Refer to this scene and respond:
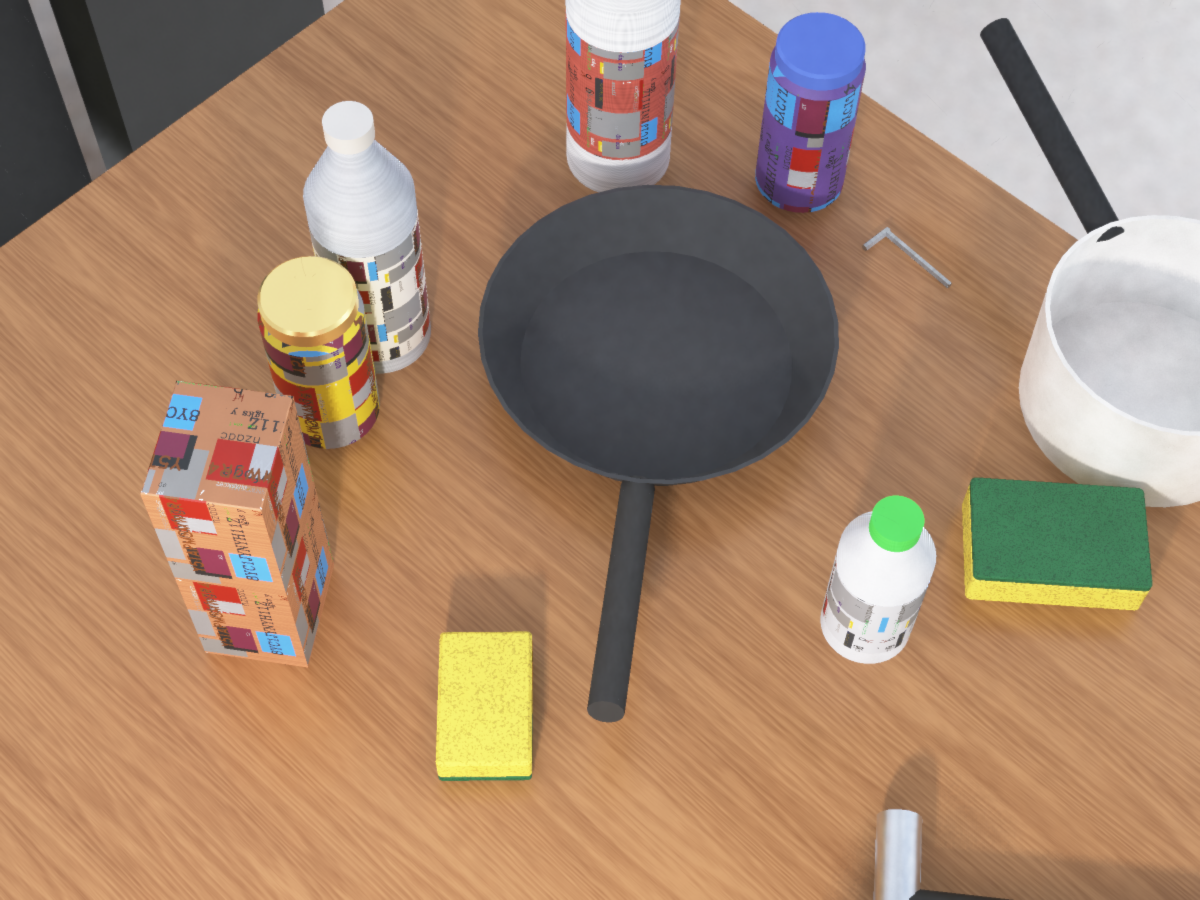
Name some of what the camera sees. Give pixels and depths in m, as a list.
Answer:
- jar (319,349): 1.138 m
- pan (655,359): 1.275 m

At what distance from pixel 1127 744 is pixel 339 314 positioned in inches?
21.55

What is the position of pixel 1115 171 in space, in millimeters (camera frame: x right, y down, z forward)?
(705, -381, 2548)

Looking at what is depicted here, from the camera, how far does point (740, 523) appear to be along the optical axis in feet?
3.986

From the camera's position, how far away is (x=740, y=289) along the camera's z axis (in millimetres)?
1305

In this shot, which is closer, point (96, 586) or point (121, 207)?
point (96, 586)

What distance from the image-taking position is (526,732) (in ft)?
3.643

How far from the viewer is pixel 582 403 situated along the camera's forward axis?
1.256 m

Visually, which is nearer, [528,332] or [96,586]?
[96,586]

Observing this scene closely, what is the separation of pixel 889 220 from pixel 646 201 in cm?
18.1

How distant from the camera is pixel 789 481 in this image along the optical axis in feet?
4.040

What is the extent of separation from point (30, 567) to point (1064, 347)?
70.5 centimetres

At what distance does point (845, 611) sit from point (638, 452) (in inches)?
7.60

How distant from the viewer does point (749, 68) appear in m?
1.415

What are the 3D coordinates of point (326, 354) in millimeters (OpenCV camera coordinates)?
(-167, -58, 1140)

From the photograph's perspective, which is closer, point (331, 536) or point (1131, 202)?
point (331, 536)

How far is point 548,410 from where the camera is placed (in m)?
1.253

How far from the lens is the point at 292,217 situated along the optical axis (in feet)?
4.389
